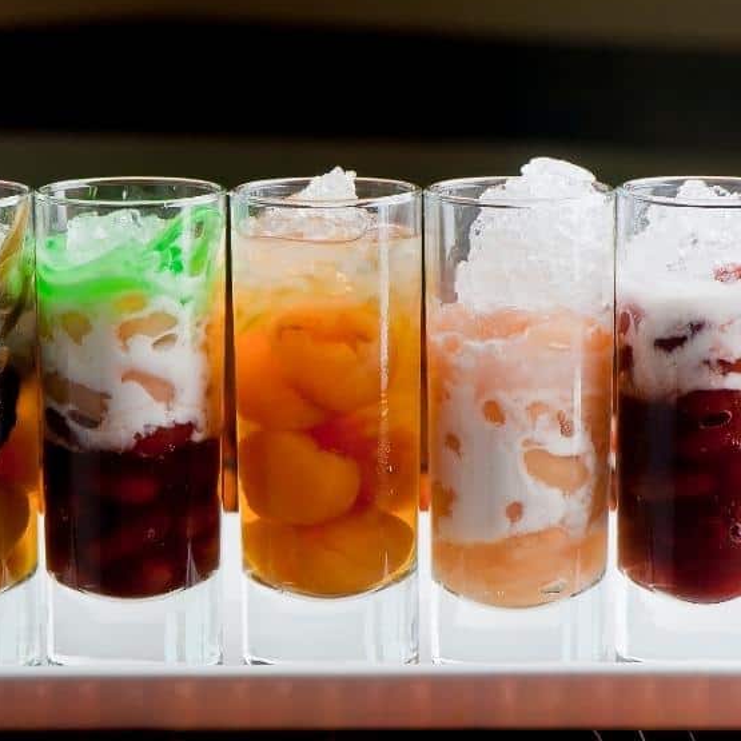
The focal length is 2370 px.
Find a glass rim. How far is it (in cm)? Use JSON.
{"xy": [322, 203], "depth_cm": 50.4}
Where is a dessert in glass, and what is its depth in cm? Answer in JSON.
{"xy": [518, 414], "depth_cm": 50.8}
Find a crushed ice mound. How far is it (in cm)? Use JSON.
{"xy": [541, 243], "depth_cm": 50.1}
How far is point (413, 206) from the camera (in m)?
0.512
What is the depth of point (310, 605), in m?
0.520
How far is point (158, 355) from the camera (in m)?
0.503
